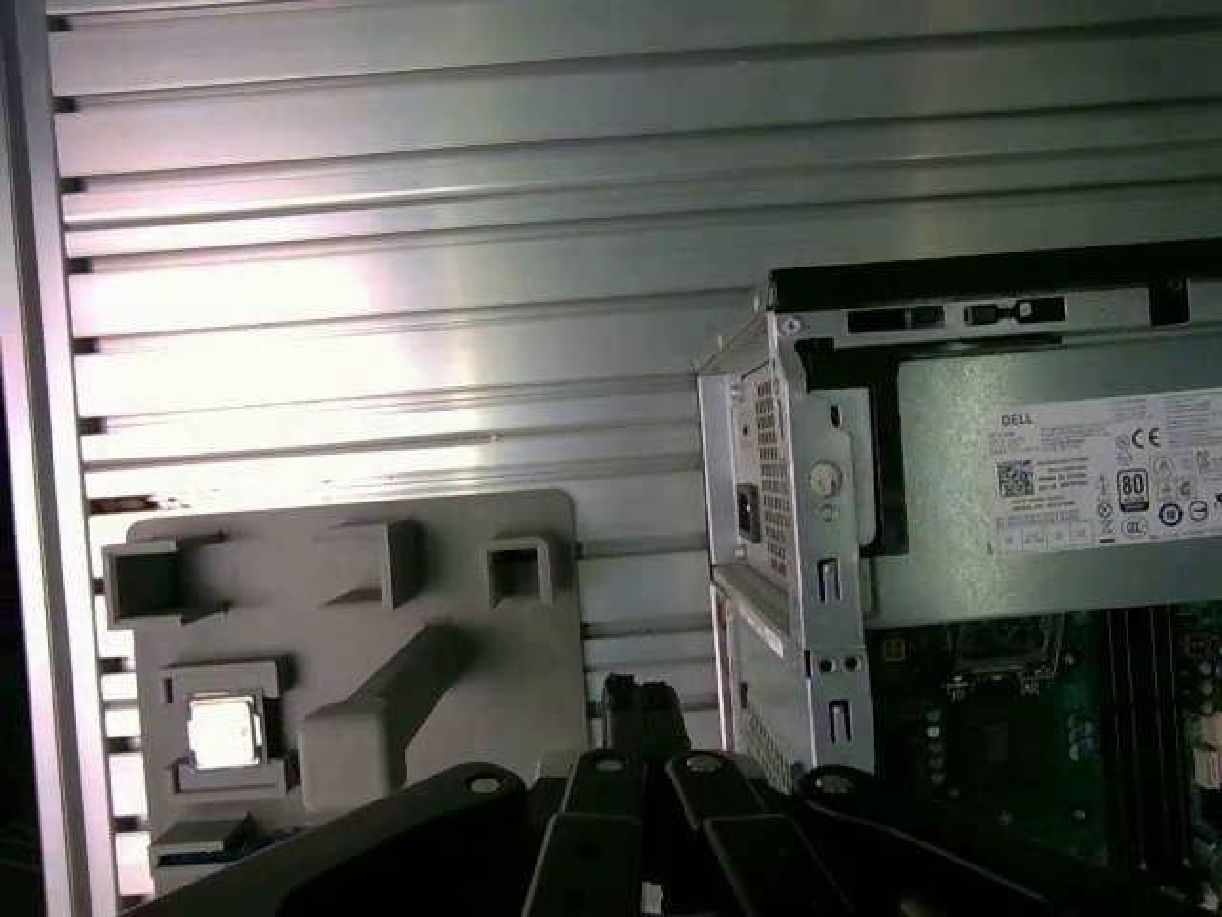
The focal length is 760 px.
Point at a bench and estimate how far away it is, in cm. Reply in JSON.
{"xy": [380, 228], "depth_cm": 37.1}
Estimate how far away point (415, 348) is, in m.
0.372
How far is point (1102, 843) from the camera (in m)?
0.361
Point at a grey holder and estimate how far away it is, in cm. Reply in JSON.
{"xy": [442, 575], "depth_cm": 36.8}
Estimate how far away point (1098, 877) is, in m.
0.082
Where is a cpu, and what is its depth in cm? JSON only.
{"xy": [224, 732], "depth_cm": 35.5}
